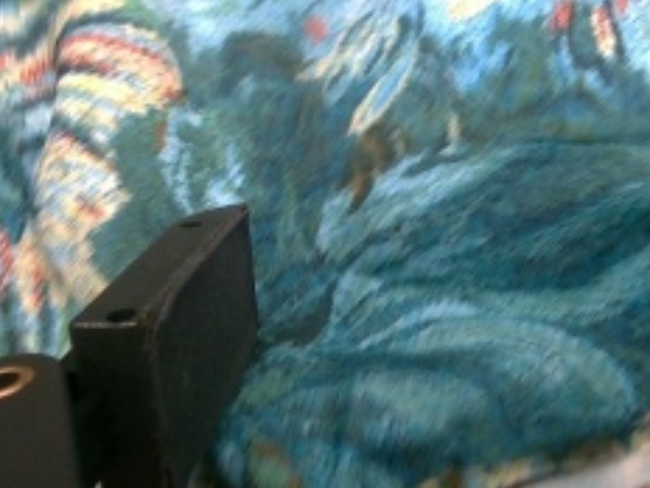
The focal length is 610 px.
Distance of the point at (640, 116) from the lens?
116 mm

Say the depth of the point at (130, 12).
128 mm

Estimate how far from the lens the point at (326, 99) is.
123 mm

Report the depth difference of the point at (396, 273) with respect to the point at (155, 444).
38 mm

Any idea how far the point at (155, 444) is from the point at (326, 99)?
77 mm

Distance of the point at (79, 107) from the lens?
118 mm

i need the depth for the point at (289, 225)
113 mm

